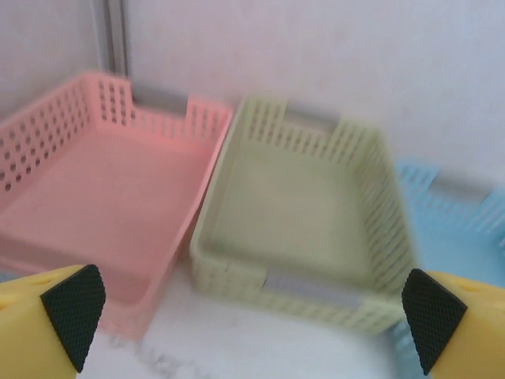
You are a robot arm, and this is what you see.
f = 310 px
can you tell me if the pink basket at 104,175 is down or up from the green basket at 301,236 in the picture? up
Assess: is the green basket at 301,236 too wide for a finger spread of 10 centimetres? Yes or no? yes
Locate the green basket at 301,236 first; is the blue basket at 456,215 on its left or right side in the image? right
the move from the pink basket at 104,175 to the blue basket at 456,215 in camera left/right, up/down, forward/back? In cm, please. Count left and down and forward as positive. [-48.7, 5.5, 4.9]
